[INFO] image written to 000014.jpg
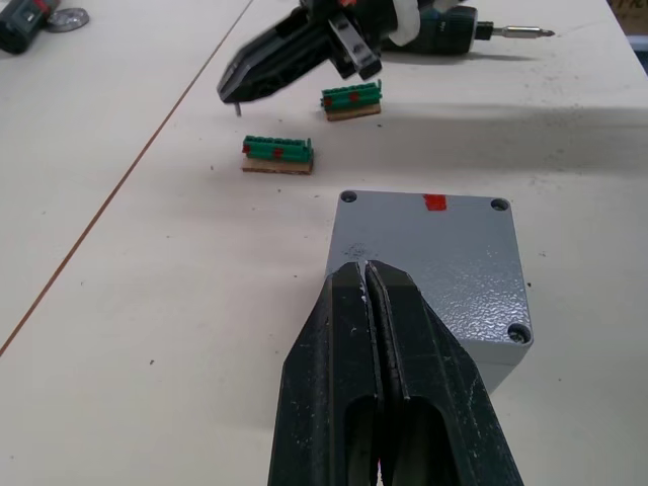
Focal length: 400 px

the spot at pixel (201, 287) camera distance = 8.9 inches.
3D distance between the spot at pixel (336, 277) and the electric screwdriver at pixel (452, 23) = 13.4 inches.
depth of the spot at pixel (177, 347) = 8.1 inches.
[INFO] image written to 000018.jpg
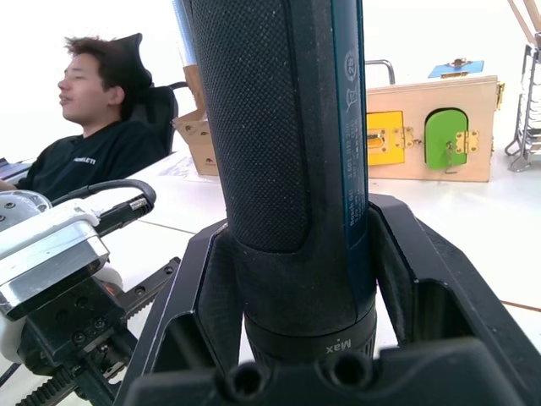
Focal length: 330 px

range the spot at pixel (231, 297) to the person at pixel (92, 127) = 44.1 inches.
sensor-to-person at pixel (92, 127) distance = 40.3 inches.
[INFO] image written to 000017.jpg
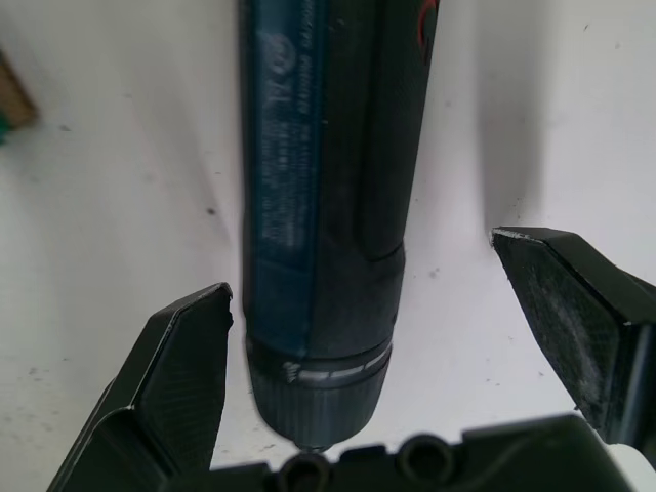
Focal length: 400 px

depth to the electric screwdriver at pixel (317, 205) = 3.0 inches.
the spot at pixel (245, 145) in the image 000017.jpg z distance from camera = 3.1 inches.
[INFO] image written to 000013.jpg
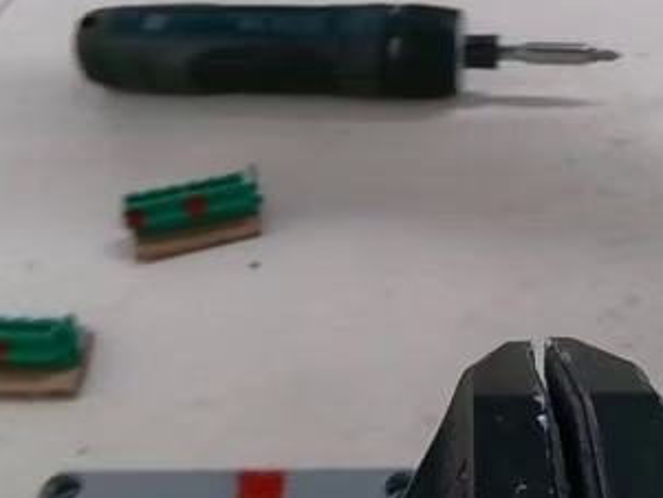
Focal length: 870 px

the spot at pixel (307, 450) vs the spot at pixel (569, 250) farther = The spot at pixel (569, 250).
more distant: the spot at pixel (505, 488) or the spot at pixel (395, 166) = The spot at pixel (395, 166).
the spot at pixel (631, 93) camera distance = 15.0 inches.
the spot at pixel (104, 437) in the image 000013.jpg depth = 10.1 inches.
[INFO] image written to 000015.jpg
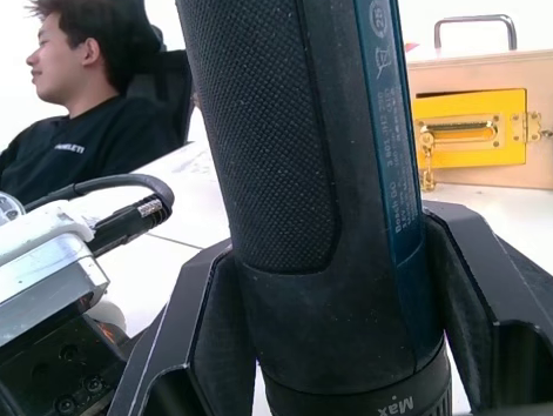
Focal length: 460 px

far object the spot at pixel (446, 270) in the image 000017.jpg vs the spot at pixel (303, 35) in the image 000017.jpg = The spot at pixel (446, 270) in the image 000017.jpg.
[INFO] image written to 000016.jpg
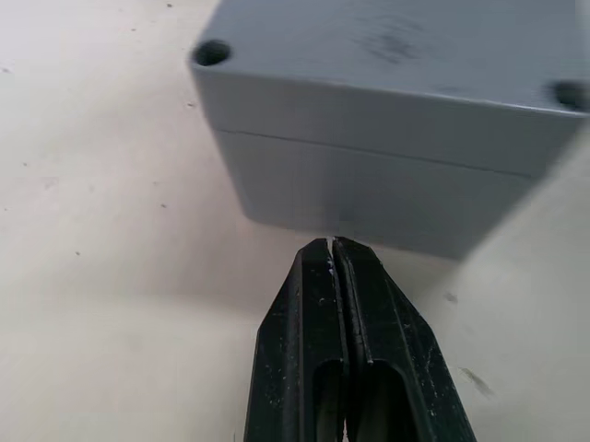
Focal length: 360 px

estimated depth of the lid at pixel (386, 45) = 2.6 inches.
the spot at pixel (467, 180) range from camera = 2.9 inches.
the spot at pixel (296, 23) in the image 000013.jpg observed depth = 15.0 inches.
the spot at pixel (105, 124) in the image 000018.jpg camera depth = 40.5 inches.
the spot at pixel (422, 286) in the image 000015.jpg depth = 3.1 inches.
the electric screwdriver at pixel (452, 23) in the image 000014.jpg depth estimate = 13.3 inches.
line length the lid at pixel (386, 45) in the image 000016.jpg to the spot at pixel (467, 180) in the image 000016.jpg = 1.2 inches.
